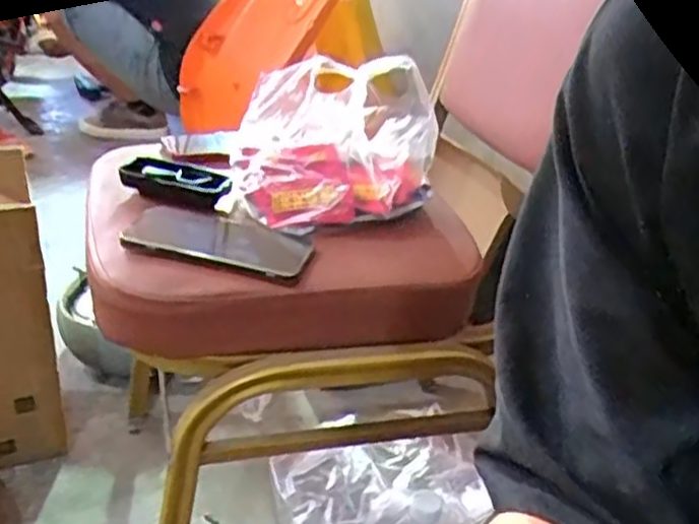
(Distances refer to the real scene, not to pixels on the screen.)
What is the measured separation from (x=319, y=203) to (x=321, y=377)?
0.18 m

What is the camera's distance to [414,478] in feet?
3.68

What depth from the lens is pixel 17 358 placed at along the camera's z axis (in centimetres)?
102.5

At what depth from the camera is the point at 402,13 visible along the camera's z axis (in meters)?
1.54

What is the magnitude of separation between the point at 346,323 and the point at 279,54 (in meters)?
1.11

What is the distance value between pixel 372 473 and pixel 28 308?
0.54 m

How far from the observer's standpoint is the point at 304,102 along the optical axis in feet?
2.62

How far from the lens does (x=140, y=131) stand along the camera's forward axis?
6.248 feet

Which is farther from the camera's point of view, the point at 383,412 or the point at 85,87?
the point at 85,87

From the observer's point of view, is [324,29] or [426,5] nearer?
[324,29]

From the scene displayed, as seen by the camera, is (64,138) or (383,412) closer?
(383,412)

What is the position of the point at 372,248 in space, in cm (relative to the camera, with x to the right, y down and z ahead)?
(2.2, -1.3, 72.9)

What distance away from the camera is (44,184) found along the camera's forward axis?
192.4 centimetres

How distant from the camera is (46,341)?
1044mm

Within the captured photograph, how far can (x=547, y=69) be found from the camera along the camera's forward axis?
0.83 m

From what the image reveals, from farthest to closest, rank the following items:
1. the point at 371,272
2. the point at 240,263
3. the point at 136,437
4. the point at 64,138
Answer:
1. the point at 64,138
2. the point at 136,437
3. the point at 371,272
4. the point at 240,263

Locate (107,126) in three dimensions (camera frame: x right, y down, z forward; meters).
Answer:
(-0.648, -0.363, 1.982)

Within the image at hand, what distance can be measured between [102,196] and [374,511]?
22.16 inches

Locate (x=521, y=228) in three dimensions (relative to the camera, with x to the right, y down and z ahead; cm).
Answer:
(8.6, -1.7, 37.2)

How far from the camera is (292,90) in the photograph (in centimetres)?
80.2

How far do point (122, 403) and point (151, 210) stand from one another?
626mm

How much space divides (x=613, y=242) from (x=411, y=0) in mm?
1367

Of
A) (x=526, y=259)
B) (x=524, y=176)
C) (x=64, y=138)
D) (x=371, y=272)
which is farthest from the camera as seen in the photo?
(x=64, y=138)
